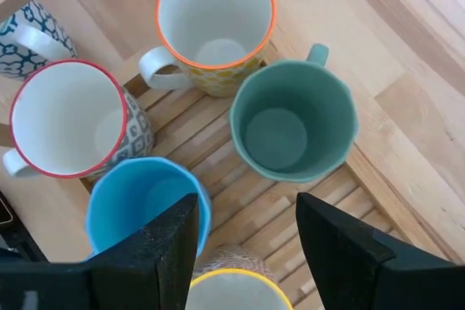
How much space is there between your fingertips and the green mug at <293, 112>? Answer: about 197 mm
How much space is there between your fingertips and the orange-rimmed white mug at <215, 28>? Answer: about 215 mm
How much space is there between your fingertips and the blue mug at <148, 182>? Answer: about 184 mm
